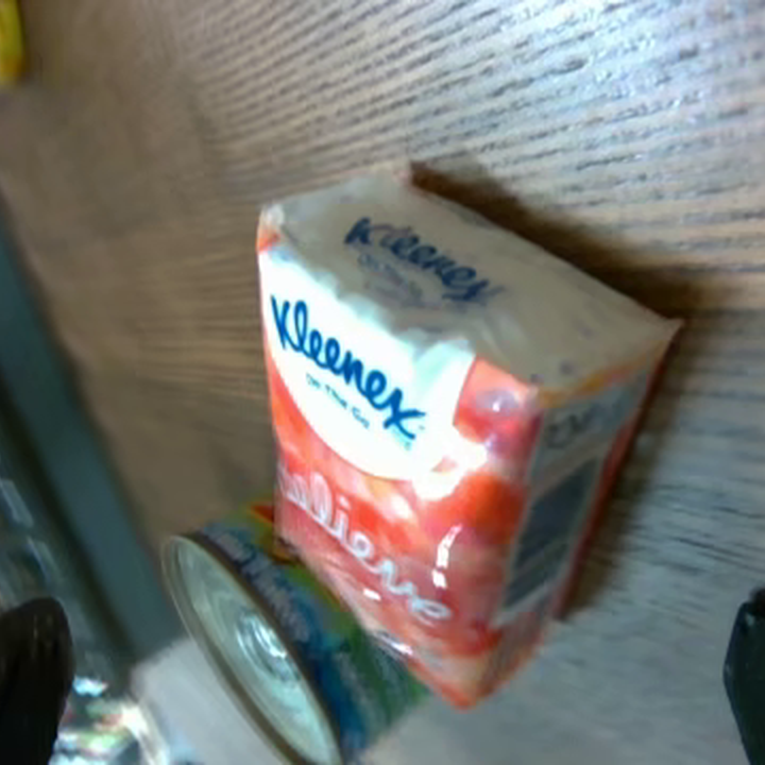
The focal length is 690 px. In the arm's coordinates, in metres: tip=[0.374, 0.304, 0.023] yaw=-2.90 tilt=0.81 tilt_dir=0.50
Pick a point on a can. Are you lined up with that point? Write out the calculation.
Can: at (319, 687)
Where the gripper would land if lowered straight down: (428, 609)
Offset right in the image ~ -0.030 m
Offset up in the image ~ -0.055 m
Image right, in the arm's axes = (cos(yaw), sin(yaw)) = (cos(-2.90), sin(-2.90)) = (-0.971, -0.239)
Image up, in the arm's axes = (-sin(yaw), cos(yaw)) = (0.239, -0.971)
Move = offset right * image right + offset up * image up = -0.030 * (-0.971, -0.239) + (-0.055) * (0.239, -0.971) = (0.016, 0.061) m
New position = tip + move = (0.374, 0.304) + (0.016, 0.061) = (0.390, 0.365) m
Length of the move = sqrt(0.016**2 + 0.061**2) = 0.063 m
Lined up (within 0.02 m)? 0.063 >= 0.02, so no
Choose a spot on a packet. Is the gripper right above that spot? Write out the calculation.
Packet: at (462, 360)
Where the gripper would land if lowered straight down: (428, 609)
Offset right in the image ~ 0.001 m
Offset up in the image ~ 0.042 m
Image right, in the arm's axes = (cos(yaw), sin(yaw)) = (cos(-2.90), sin(-2.90)) = (-0.971, -0.239)
Image up, in the arm's axes = (-sin(yaw), cos(yaw)) = (0.239, -0.971)
Move = offset right * image right + offset up * image up = 0.001 * (-0.971, -0.239) + 0.042 * (0.239, -0.971) = (0.009, -0.041) m
New position = tip + move = (0.374, 0.304) + (0.009, -0.041) = (0.383, 0.263) m
Length of the move = sqrt(0.009**2 + (-0.041)**2) = 0.042 m
Lined up (within 0.02 m)? 0.042 >= 0.02, so no
